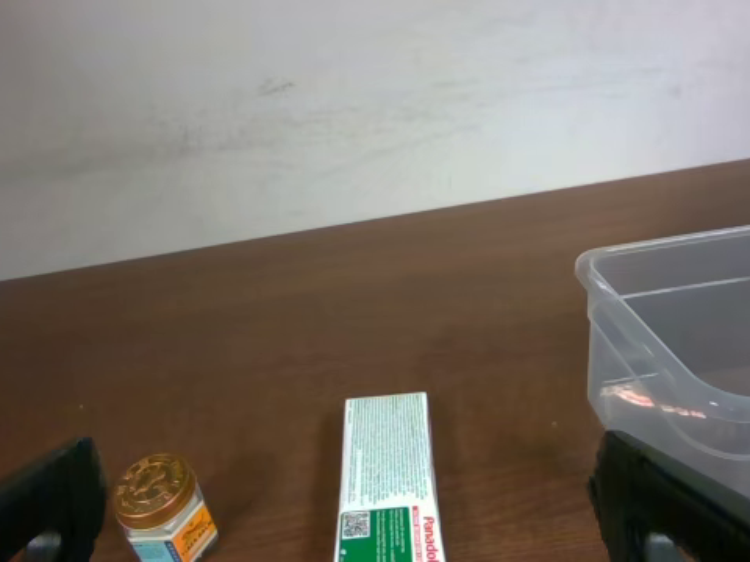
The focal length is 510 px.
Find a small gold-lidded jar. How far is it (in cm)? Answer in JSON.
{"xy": [161, 512], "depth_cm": 23.8}
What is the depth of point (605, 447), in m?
0.092
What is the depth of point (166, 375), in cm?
41.4
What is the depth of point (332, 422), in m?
0.342
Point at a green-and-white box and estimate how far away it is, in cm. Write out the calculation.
Location: (388, 512)
Edge pixels: (341, 477), (433, 477)
Size in the image = 433 − 341 = 92 px
Physical size ≈ 4.8 cm
Depth = focal length × physical size ÷ size in the image = 510 × 4.8 ÷ 92 = 26.6 cm
